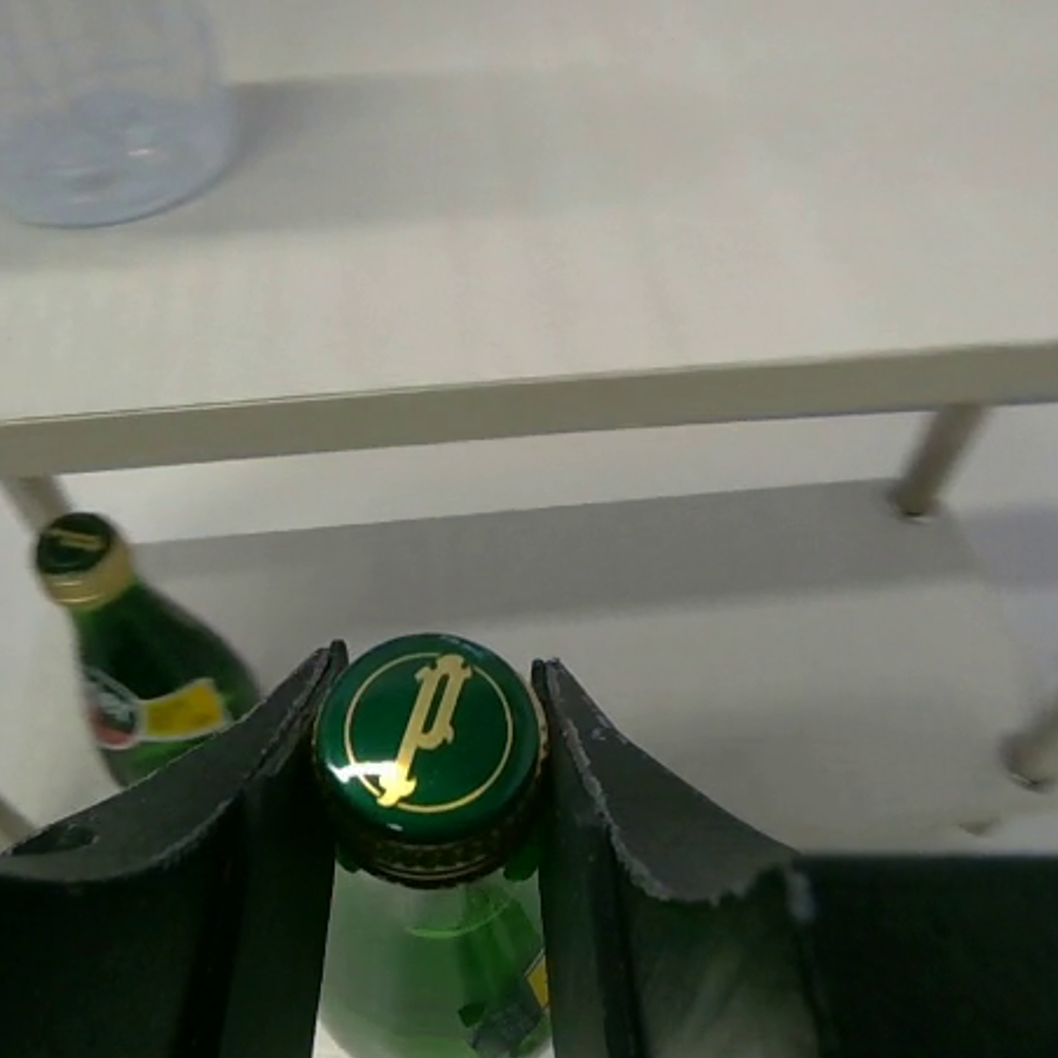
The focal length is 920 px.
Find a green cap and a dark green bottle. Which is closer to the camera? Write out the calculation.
Green cap: pixel (429, 738), depth ≈ 10.3 cm
Dark green bottle: pixel (165, 684), depth ≈ 31.6 cm
Depths: 10.3 < 31.6
Closer to the camera: green cap
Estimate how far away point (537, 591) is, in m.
0.489
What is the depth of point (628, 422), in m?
0.188
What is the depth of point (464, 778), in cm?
9.3
